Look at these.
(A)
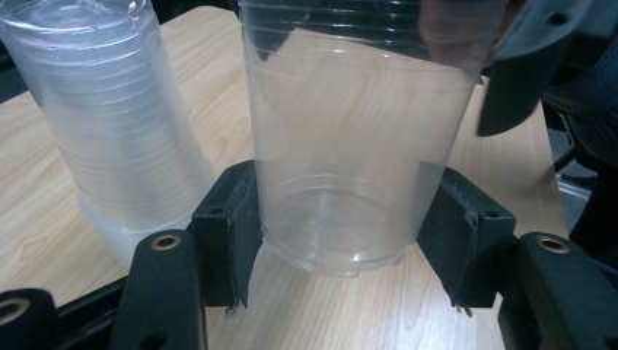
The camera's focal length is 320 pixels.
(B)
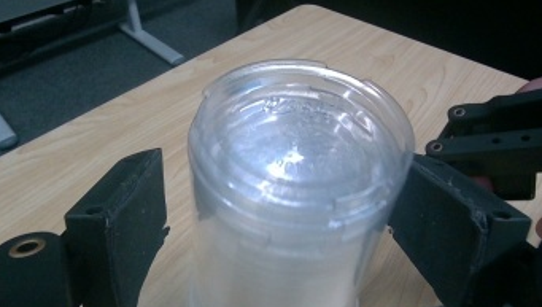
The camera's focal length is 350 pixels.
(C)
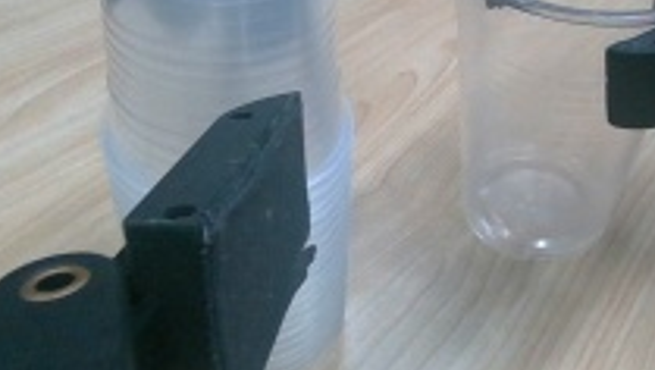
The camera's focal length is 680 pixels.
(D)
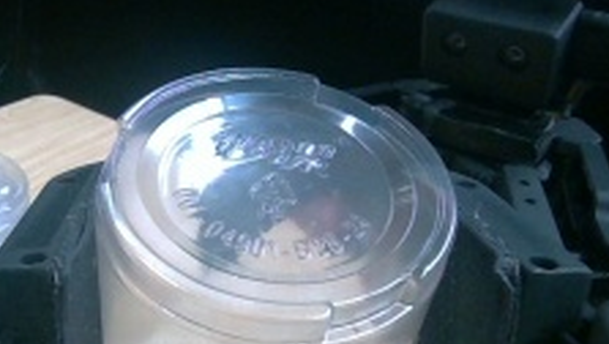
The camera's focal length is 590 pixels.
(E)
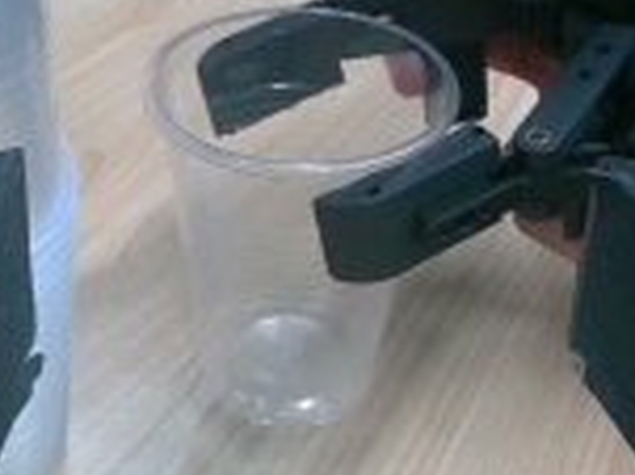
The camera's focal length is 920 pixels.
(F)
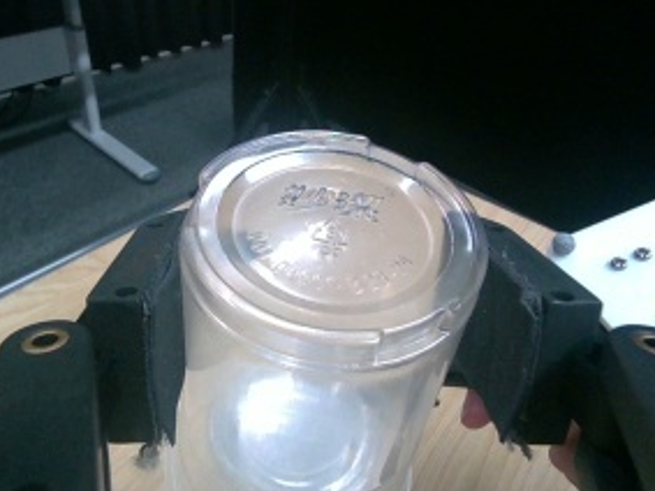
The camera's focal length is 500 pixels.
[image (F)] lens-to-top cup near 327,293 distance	8.0 centimeters
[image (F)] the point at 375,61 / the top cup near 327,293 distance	125.3 centimeters
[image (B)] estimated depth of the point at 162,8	191.8 centimeters
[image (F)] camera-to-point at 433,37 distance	111.7 centimeters
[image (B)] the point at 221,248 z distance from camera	8.5 centimeters
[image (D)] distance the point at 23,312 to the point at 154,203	2.3 centimeters
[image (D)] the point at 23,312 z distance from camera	7.0 centimeters
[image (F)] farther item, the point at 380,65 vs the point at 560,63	The point at 380,65
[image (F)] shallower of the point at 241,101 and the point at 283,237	The point at 283,237
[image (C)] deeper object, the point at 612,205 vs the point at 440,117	The point at 440,117
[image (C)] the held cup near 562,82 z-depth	15.6 centimeters
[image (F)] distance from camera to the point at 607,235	15.8 centimeters
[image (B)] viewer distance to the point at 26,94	132.3 centimeters
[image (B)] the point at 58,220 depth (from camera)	27.2 centimeters
